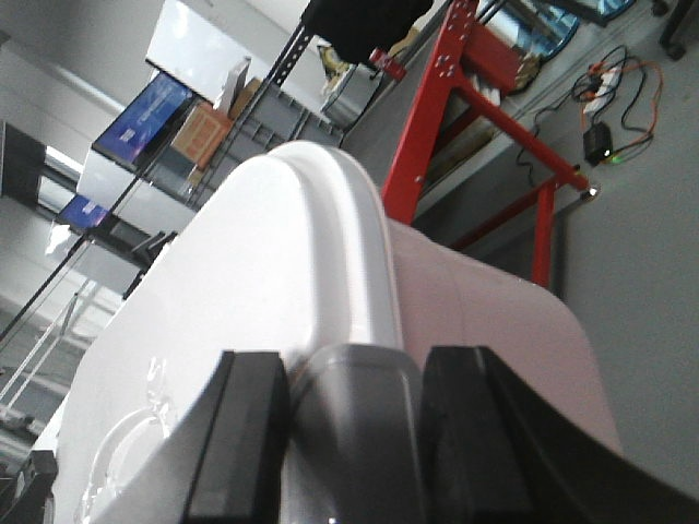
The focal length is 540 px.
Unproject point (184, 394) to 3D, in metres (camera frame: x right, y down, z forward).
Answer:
(-0.056, 0.051, 0.186)

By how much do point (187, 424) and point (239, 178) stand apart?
5.52 inches

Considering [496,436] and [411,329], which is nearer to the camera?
[496,436]

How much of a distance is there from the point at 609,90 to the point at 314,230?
240.6 cm

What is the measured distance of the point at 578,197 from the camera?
1969 millimetres

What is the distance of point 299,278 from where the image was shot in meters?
0.15

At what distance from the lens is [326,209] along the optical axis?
164mm

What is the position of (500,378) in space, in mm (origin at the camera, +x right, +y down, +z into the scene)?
(27, 24, 96)

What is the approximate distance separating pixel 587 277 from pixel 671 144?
19.84 inches

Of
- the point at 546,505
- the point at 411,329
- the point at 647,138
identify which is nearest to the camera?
the point at 546,505

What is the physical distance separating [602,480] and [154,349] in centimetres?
19.6

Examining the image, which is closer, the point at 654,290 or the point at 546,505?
the point at 546,505

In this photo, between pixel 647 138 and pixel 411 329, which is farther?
pixel 647 138

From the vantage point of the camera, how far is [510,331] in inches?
8.87

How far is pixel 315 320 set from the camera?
0.442 ft

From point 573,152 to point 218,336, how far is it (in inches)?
88.90

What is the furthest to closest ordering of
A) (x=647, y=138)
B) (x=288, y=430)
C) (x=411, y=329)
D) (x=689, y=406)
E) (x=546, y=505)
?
(x=647, y=138)
(x=689, y=406)
(x=411, y=329)
(x=288, y=430)
(x=546, y=505)

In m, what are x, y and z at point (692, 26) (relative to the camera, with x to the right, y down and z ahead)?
(1.269, -0.806, 2.005)

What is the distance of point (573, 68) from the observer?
106.80 inches

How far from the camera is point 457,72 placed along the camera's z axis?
1720 millimetres

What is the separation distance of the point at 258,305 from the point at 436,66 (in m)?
1.64

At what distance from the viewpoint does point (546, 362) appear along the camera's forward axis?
0.24 m

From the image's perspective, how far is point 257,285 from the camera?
0.17 metres
